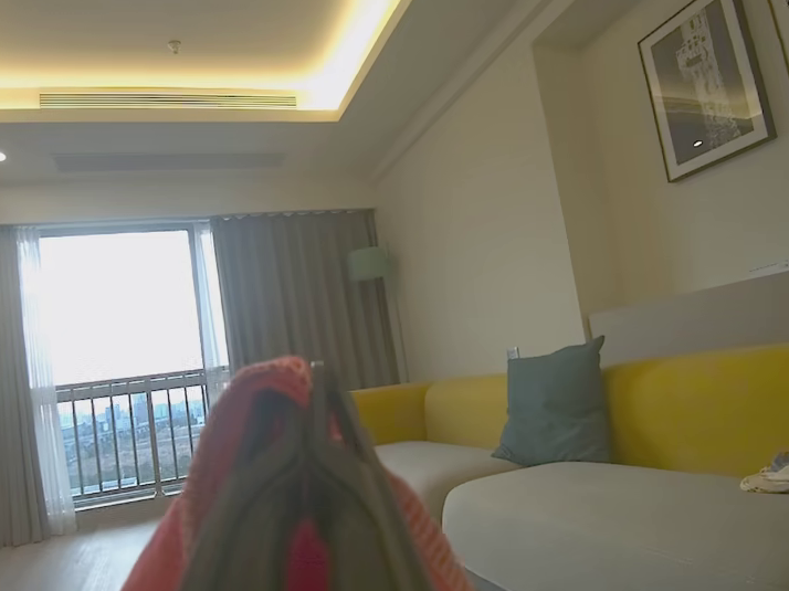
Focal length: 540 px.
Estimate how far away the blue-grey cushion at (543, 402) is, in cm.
200.6
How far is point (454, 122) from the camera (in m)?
3.04
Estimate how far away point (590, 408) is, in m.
1.77
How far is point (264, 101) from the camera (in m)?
3.12
